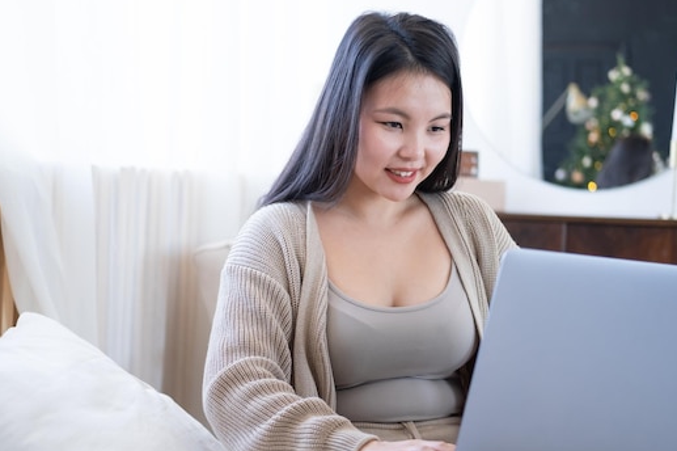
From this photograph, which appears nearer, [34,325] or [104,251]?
[34,325]

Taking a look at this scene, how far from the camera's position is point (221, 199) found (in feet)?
8.99

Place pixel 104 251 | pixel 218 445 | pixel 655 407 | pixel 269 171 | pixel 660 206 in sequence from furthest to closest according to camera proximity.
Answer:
pixel 660 206 → pixel 269 171 → pixel 104 251 → pixel 218 445 → pixel 655 407

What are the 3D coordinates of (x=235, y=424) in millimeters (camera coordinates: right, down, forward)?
(-138, 264, 1459)

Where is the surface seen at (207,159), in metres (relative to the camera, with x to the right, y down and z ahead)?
(-0.32, -0.16, 2.70)

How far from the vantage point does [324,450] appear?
4.50 feet

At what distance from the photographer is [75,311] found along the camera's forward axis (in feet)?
6.77

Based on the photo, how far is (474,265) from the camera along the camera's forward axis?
1771 mm

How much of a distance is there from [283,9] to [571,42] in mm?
1088

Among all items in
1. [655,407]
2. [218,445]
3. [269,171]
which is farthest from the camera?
[269,171]

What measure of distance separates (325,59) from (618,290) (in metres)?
2.55

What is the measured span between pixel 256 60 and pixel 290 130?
0.30 metres

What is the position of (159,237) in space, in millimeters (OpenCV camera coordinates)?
(-407, 28, 2483)

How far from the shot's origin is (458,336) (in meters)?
1.66

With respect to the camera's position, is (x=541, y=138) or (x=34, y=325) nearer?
(x=34, y=325)

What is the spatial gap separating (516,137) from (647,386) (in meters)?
2.49

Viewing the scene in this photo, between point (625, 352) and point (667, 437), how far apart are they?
0.17 meters

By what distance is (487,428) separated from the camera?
115 centimetres

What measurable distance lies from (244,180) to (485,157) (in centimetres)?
114

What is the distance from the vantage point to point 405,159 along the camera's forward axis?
66.0 inches

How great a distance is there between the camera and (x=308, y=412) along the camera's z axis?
1.43 meters

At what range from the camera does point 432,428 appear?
5.30 ft

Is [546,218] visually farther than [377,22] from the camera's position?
Yes
